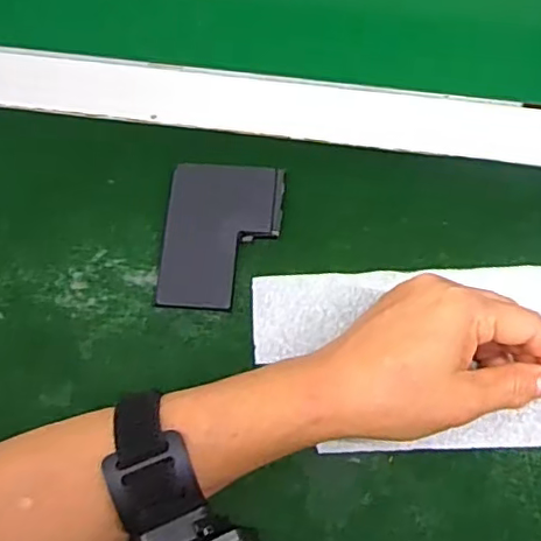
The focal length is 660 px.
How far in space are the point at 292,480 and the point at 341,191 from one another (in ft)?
0.551

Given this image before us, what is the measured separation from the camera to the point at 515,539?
32.5cm

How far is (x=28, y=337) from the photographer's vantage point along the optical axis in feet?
1.200

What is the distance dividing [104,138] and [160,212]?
65 mm

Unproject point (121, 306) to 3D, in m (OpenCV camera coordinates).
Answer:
(-0.083, 0.020, 0.373)

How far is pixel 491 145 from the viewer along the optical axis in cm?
40.6

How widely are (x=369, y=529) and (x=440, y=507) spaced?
3.8 cm

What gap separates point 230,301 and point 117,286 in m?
0.065

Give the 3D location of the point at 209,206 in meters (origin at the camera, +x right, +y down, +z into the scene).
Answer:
(-0.035, -0.037, 0.384)

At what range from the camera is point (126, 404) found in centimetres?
30.5

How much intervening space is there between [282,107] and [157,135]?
0.261 ft

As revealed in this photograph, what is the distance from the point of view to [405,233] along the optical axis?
38.4cm

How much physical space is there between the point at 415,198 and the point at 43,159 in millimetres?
227

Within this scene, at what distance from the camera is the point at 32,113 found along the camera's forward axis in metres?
0.420

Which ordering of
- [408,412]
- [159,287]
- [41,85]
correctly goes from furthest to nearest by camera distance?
[41,85]
[159,287]
[408,412]

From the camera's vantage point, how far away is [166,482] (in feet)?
0.915

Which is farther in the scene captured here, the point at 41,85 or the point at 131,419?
the point at 41,85

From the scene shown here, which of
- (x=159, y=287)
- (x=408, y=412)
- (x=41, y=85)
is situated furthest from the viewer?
(x=41, y=85)

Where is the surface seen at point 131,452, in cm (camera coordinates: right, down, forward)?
(-5.9, 7.8, 28.3)

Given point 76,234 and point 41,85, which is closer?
point 76,234

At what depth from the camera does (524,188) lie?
39.5 centimetres

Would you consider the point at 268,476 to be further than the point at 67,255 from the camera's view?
No

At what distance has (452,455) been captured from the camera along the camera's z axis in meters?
0.340
